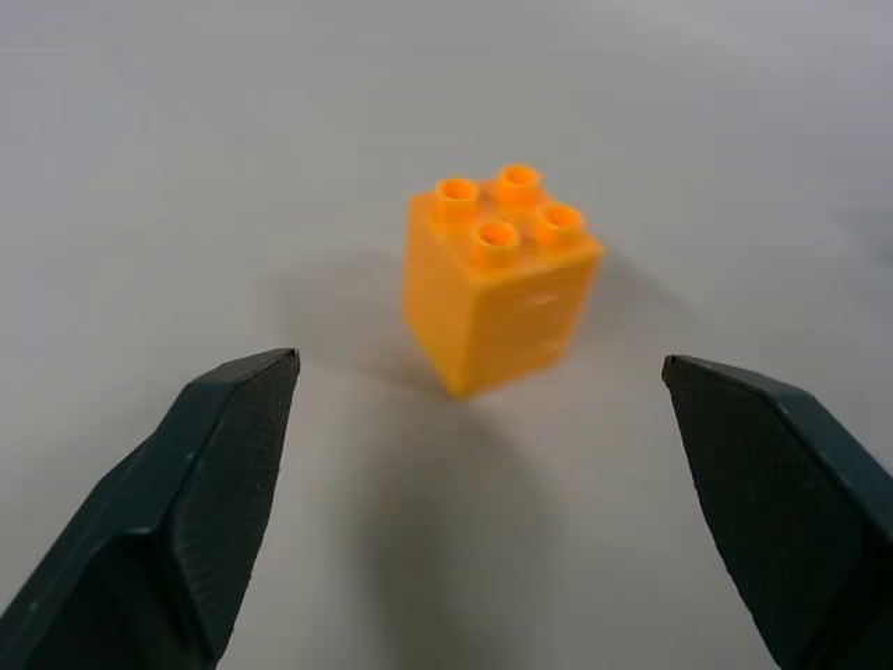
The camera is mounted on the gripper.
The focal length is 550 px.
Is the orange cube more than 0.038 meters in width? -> Yes
